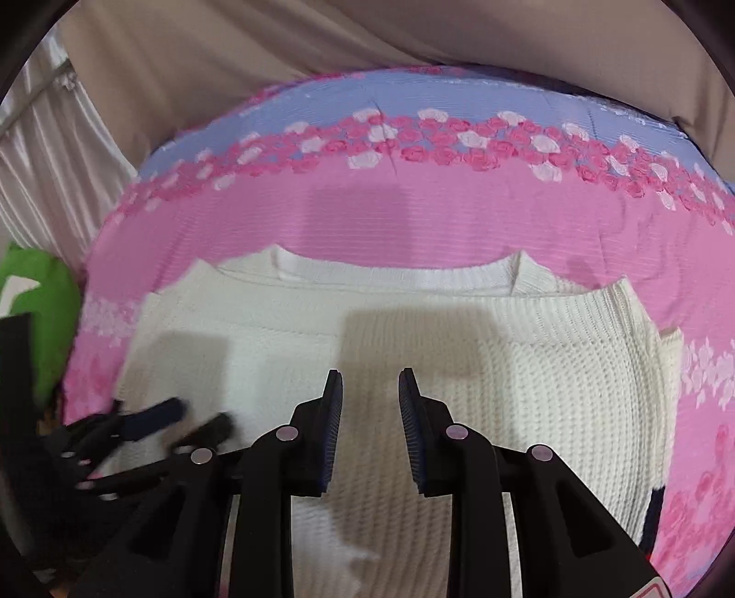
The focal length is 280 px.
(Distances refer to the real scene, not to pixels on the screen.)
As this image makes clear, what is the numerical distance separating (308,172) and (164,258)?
200 millimetres

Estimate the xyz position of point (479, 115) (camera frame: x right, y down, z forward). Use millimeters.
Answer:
(137, -243, 264)

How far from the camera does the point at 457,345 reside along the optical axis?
0.537ft

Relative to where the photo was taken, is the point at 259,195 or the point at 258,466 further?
the point at 259,195

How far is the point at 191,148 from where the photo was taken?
15.85 inches

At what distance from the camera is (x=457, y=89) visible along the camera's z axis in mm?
302

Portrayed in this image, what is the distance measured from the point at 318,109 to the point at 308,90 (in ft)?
0.404

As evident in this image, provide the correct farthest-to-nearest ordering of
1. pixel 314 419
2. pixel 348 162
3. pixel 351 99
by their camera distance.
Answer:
1. pixel 351 99
2. pixel 348 162
3. pixel 314 419

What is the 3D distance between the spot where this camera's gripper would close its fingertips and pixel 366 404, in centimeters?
3.7

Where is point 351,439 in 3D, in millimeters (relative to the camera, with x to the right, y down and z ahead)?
(-10, 74, 154)

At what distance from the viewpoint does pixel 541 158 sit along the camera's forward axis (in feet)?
0.721

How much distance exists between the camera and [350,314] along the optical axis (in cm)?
19.0

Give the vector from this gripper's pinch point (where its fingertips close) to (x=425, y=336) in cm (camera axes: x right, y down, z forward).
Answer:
(3.4, -2.2, 4.2)

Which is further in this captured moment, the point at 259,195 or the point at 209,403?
the point at 259,195

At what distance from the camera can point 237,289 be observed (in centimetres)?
22.3

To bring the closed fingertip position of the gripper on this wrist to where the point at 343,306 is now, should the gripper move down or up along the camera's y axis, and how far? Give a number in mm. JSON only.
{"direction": "up", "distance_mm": 41}

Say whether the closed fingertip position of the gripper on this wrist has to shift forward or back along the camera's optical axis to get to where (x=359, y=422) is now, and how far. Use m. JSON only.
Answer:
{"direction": "forward", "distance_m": 0.028}

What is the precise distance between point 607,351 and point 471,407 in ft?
0.338

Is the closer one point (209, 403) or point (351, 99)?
point (209, 403)

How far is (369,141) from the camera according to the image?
272 mm

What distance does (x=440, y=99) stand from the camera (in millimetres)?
292

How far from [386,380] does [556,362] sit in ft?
0.347

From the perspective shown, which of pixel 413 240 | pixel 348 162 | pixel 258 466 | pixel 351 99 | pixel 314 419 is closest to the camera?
pixel 258 466

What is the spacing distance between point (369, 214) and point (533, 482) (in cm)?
21.8

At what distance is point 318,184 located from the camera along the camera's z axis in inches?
10.09

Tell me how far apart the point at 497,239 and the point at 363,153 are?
0.169m

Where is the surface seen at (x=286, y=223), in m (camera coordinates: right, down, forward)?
(-0.076, -0.082, 0.243)
